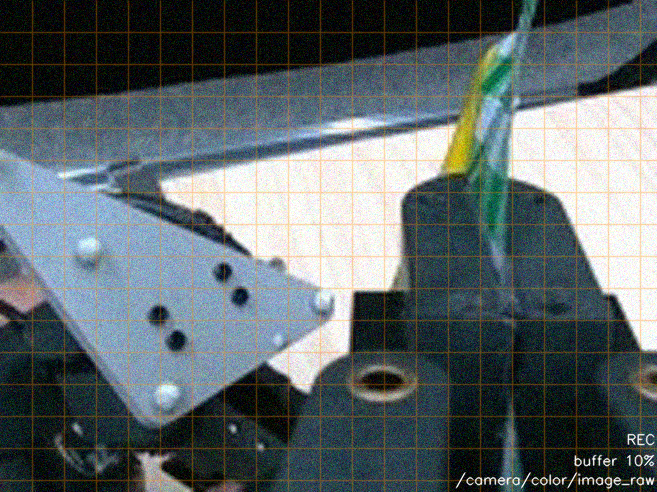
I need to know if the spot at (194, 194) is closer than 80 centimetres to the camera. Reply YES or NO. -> YES
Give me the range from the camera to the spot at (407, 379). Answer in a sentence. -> That's 7.4 centimetres.
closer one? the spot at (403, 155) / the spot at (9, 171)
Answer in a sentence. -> That's the spot at (9, 171).
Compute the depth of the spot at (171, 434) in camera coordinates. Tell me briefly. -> 24.8 centimetres, roughly.
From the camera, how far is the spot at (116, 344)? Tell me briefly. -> Maybe 19.1 centimetres.
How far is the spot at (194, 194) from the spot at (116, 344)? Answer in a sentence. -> That's roughly 29.7 centimetres.
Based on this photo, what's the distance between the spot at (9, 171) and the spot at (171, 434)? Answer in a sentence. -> The distance is about 9.5 centimetres.
